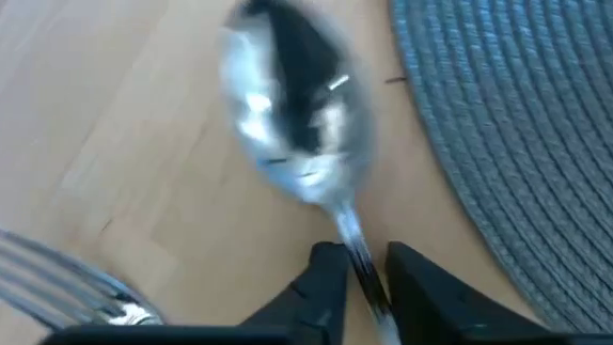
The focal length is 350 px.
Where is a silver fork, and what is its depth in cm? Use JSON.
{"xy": [79, 295], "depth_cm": 10.9}
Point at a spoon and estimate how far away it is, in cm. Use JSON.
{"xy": [297, 105], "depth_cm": 9.5}
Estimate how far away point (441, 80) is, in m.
0.106
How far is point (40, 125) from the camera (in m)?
0.112
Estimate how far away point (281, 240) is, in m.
0.107
